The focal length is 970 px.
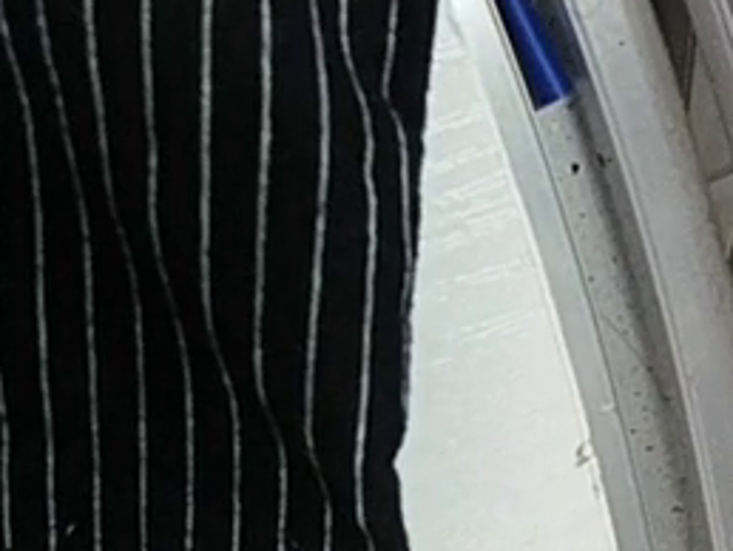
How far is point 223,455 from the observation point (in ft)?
0.309

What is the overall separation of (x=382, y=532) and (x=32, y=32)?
6.0 centimetres

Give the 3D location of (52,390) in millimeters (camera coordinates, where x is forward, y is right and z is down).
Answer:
(93, -31, 12)

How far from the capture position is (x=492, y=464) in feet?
0.341

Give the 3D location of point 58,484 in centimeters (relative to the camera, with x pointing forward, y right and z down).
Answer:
(9.5, -3.1, 2.2)

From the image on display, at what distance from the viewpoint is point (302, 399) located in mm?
92

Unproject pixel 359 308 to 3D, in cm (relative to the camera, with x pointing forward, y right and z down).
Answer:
(9.1, -0.1, 0.3)

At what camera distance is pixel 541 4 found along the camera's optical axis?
98 mm

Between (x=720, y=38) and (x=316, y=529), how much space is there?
65 mm

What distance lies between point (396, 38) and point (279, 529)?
4.9 centimetres

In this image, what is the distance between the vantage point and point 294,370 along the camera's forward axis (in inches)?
3.59

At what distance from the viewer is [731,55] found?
0.095m

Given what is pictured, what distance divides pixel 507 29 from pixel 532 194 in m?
0.017

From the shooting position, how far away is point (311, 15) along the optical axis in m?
0.083

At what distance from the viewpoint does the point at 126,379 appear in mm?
93

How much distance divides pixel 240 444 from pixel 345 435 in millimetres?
10

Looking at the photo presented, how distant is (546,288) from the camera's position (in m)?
0.100
